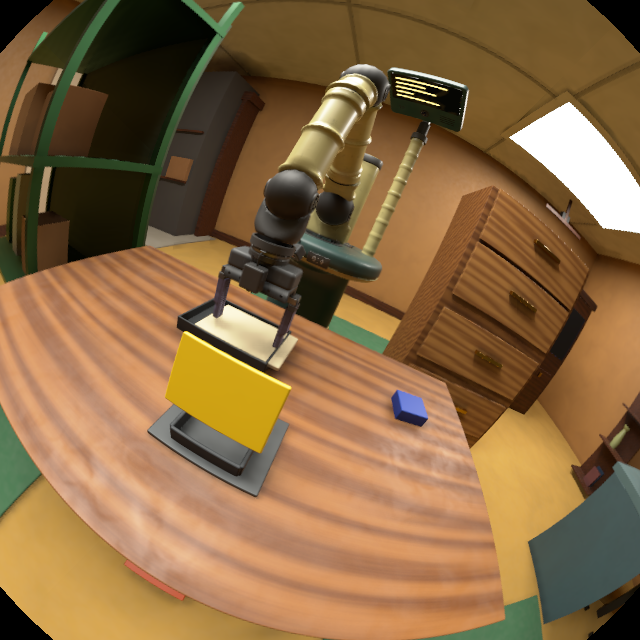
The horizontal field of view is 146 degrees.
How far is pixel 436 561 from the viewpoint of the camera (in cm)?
17.7

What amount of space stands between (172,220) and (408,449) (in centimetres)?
386.2

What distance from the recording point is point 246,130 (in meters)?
3.041

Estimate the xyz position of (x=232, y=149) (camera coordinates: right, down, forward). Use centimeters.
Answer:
(-133.2, -259.6, 304.7)

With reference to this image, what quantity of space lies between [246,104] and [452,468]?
4.322 meters

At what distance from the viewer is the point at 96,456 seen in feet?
0.506

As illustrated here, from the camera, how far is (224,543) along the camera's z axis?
151mm

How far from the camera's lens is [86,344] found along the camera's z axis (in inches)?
10.13

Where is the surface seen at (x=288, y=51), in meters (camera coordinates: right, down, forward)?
(-0.403, -3.435, 1.861)

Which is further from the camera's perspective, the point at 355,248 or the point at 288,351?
the point at 355,248

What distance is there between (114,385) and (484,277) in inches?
55.71

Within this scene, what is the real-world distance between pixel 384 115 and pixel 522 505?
15.301 feet

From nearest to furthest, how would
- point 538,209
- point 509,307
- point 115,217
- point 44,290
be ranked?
point 44,290 → point 115,217 → point 509,307 → point 538,209

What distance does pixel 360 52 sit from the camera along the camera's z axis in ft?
5.229

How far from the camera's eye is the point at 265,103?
2.909 metres

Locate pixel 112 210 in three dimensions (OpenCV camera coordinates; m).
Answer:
(-0.792, -0.418, 0.661)

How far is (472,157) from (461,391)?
3412 millimetres

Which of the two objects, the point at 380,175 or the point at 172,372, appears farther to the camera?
the point at 380,175

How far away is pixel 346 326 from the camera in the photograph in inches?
102.29

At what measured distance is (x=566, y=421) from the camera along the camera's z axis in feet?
7.611

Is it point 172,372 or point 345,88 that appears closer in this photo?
point 172,372

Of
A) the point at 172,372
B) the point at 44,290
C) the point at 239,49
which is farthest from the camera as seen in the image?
the point at 239,49

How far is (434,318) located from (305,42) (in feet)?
10.893
